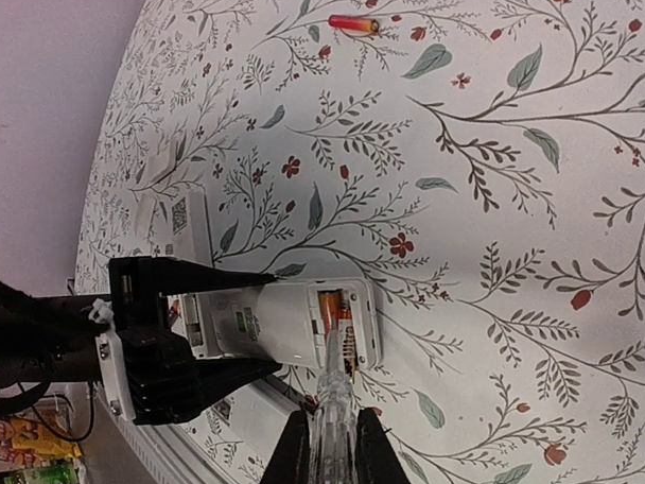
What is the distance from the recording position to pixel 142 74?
0.491 meters

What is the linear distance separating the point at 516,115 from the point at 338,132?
4.55 inches

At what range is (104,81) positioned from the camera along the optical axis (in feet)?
2.012

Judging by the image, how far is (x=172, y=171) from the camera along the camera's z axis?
37.5 cm

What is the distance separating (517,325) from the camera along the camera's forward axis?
0.157m

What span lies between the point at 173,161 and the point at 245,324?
0.219m

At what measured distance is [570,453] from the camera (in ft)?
0.422

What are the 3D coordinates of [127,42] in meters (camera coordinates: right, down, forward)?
(-0.425, -0.430, 0.628)

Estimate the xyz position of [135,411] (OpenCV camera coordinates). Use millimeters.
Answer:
(-76, 69, 123)

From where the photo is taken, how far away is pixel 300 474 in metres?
0.062

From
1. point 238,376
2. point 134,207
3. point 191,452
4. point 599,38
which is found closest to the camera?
point 599,38

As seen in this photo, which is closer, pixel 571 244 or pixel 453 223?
pixel 571 244

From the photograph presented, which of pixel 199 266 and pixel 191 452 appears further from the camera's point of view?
pixel 191 452

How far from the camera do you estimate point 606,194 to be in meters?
0.134

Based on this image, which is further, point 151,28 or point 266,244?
point 151,28

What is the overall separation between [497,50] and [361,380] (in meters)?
0.210

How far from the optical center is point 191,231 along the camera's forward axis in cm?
29.9

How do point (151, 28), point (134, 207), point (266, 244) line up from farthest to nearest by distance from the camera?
point (151, 28) → point (134, 207) → point (266, 244)

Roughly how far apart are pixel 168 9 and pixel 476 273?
60.5 cm

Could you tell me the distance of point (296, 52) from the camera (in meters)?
0.269

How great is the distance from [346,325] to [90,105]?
2.339ft

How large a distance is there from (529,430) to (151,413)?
0.173 metres

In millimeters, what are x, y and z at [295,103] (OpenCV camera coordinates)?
(-21, -106, 263)
